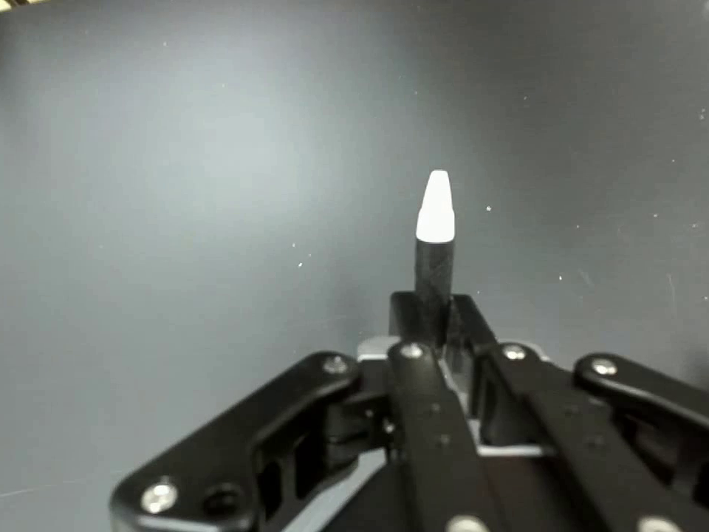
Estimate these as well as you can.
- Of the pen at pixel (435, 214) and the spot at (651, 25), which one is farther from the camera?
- The spot at (651, 25) is farther.
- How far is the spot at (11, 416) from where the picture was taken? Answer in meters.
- Close to 0.319 meters.
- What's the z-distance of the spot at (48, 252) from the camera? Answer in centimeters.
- Roughly 32.9 centimeters.
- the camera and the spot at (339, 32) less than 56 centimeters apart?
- Yes
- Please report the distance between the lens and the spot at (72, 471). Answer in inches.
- Approximately 12.4 inches.
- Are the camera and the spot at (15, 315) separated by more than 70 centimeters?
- No
